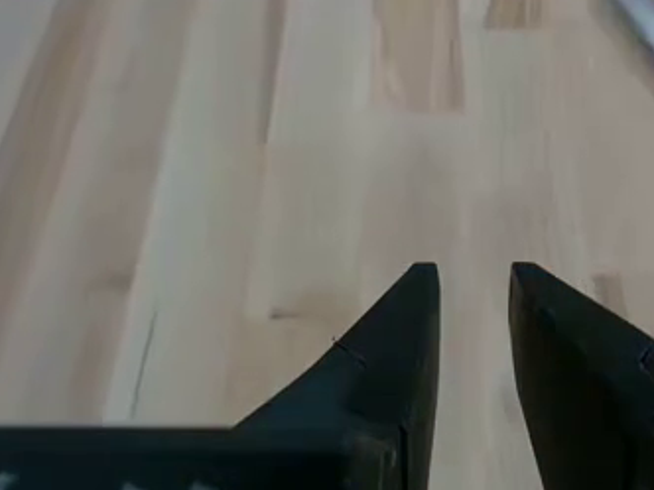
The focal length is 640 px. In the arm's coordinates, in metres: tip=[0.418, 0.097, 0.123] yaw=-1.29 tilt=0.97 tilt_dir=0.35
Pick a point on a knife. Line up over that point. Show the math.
Knife: pixel (647, 12)
Spot straight below the gripper: (491, 455)
Offset right in the picture ≈ 0.086 m
Offset up in the picture ≈ 0.198 m
Picture right, in the arm's axes = (cos(yaw), sin(yaw)) = (cos(-1.29), sin(-1.29)) = (0.277, -0.961)
Picture up, in the arm's axes = (-sin(yaw), cos(yaw)) = (0.961, 0.277)
Move = offset right × picture right + offset up × picture up = 0.086 × (0.277, -0.961) + 0.198 × (0.961, 0.277) = (0.214, -0.028) m
Target = tip + move = (0.418, 0.097) + (0.214, -0.028) = (0.632, 0.069) m
Distance to move = √(0.214² + (-0.028)²) = 0.216 m
Lined up before moving (within 0.02 m)? 0.216 ≥ 0.02, so no
